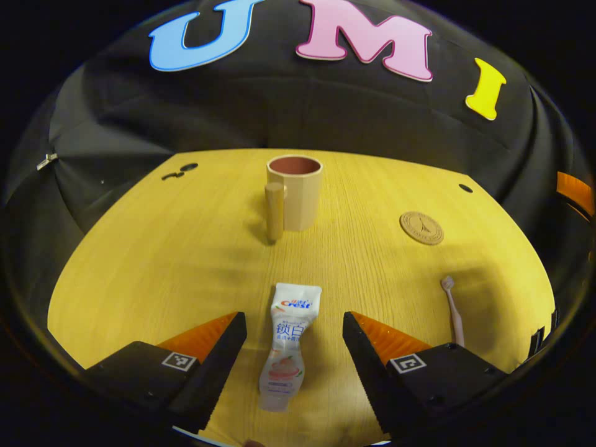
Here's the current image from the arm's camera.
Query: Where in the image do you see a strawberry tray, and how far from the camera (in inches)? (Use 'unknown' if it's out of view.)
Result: unknown
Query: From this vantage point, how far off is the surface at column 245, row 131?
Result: It's 20.9 inches away.
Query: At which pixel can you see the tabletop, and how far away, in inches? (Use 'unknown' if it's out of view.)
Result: column 162, row 249, 9.6 inches
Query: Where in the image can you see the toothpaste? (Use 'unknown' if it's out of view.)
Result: column 287, row 345
